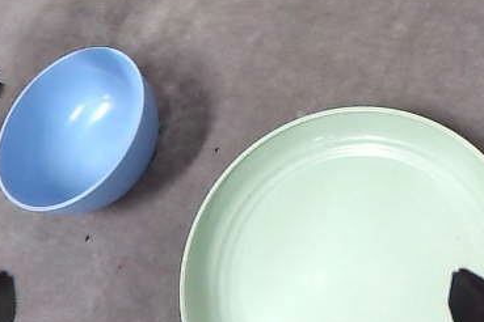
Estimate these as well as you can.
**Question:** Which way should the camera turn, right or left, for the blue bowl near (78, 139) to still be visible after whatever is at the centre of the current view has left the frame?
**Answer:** Left.

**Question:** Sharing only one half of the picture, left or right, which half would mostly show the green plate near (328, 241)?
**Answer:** Right.

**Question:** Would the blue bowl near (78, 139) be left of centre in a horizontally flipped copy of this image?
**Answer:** No.

